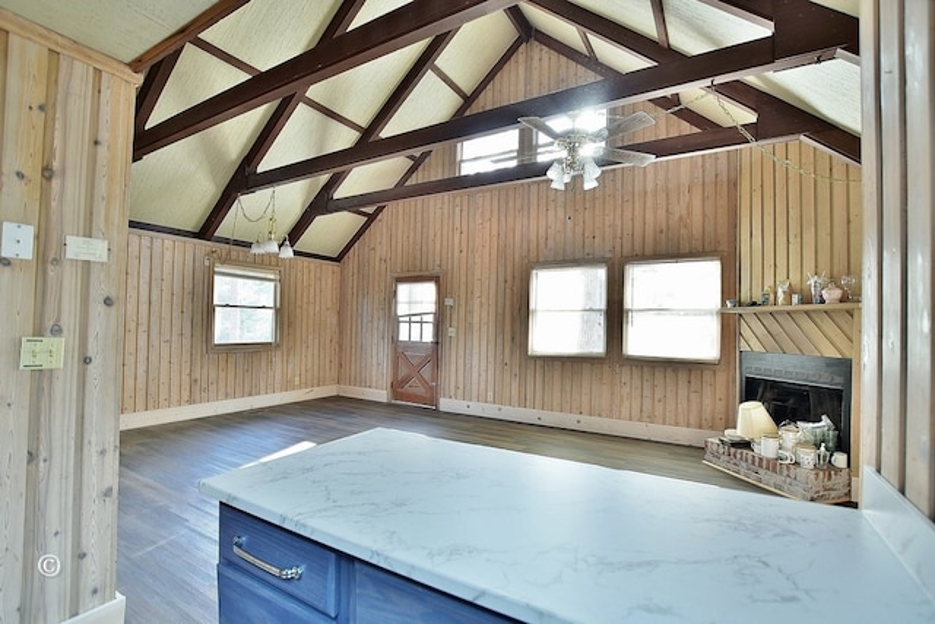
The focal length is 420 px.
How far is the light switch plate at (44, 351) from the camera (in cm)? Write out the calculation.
Opposite edges: (19, 353), (64, 353)
True size ≈ 18.0 cm
Size in the image = 64 - 19 = 45 px
Distance = focal length · true size / size in the image = 420 · 18.0 / 45 = 168.0 cm
